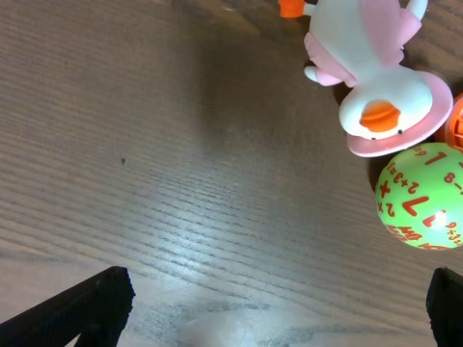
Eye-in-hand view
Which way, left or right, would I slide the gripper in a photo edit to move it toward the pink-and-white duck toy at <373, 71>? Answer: right
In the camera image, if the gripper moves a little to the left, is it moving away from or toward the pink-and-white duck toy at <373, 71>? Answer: away from
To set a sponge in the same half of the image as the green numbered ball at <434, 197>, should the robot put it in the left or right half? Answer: right
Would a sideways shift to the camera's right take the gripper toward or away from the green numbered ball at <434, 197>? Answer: toward
